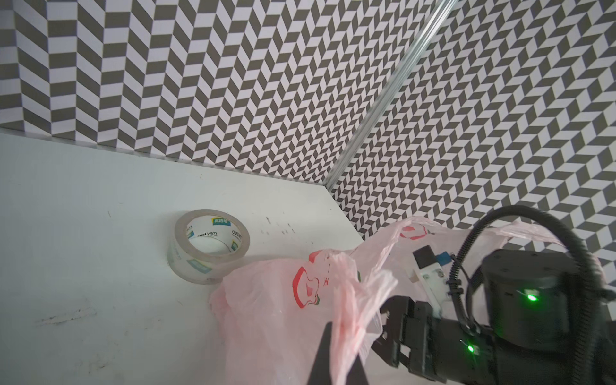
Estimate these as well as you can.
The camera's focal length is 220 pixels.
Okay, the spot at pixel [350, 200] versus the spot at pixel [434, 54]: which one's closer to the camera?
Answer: The spot at pixel [434, 54].
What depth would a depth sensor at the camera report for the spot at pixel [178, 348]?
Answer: 247 mm.
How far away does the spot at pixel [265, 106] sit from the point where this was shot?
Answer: 508 mm.
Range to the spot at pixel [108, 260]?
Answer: 266 mm.
